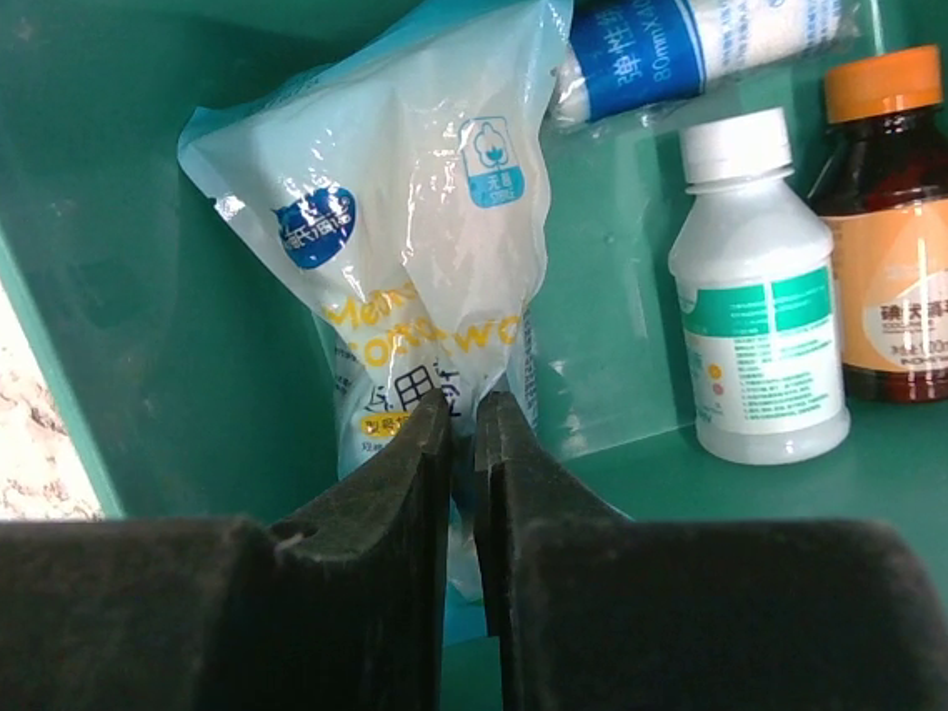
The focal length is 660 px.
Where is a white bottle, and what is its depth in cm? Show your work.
Position in the image: (752, 250)
Endpoints: (729, 120), (785, 461)
Apparent span = √((785 − 729)² + (461 − 120)²) = 346 px
Real span ≈ 9.7 cm
Distance = focal length × real span ÷ apparent span = 660 × 9.7 ÷ 346 = 18.5 cm
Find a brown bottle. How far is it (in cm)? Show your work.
Position in the image: (897, 190)
Endpoints: (871, 59), (934, 400)
Apparent span = √((934 − 871)² + (400 − 59)²) = 347 px
Real span ≈ 9.7 cm
Distance = focal length × real span ÷ apparent span = 660 × 9.7 ÷ 347 = 18.4 cm
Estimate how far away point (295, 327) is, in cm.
19.2
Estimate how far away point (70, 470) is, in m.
0.221
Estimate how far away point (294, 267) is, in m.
0.141
